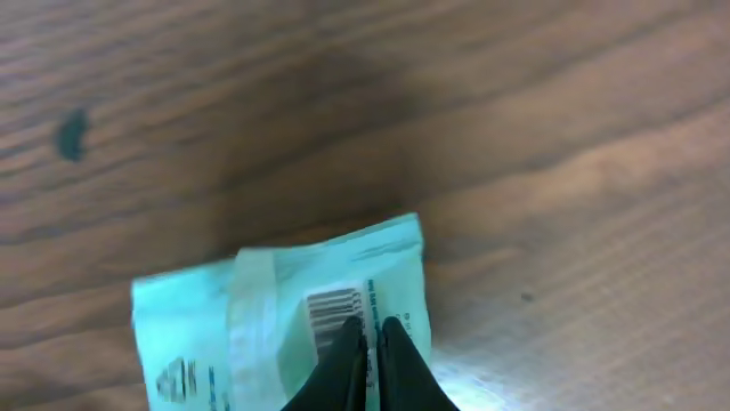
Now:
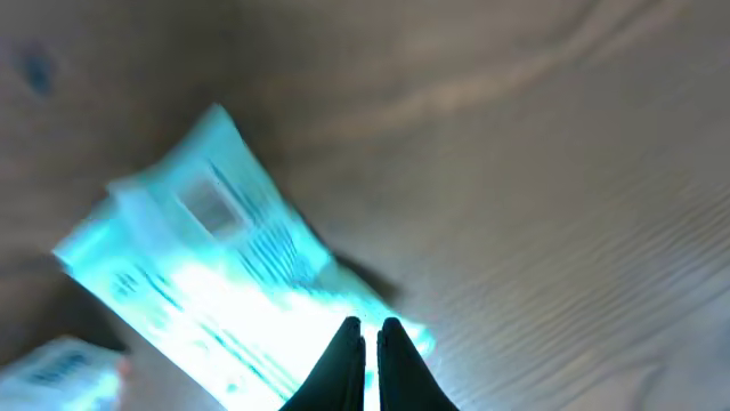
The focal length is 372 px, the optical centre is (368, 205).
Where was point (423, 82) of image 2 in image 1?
[598, 155]
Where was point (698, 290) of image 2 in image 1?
out of view
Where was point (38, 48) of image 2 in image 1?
[90, 121]
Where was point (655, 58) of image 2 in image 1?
out of view
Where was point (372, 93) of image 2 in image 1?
[519, 171]
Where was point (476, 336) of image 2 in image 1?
out of view
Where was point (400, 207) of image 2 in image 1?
[558, 345]
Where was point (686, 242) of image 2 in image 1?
out of view
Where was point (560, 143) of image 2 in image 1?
out of view
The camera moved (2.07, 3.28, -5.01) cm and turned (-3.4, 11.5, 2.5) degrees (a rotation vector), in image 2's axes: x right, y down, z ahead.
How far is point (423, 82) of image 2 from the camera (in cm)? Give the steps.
In image 1: (598, 155)
Lens distortion: small
Corrected for the turn = (598, 155) rotated by (3.4, -11.5, -2.5) degrees = (504, 130)
Parallax in x = 504 − 423 = 81 px
Pixels from centre = 504 − 368 = 136 px
Depth = (focal length × move right − pixels from centre × move ahead) ÷ parallax = (372 × 2.07 − 136 × (-5.01)) ÷ 81 = (770.04 − (-681.36)) ÷ 81 = 1451.4 ÷ 81 = 17.9 cm
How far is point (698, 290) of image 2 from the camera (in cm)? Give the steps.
In image 1: out of view, so can't triangulate
Depth by eye ≈ 21.5 cm
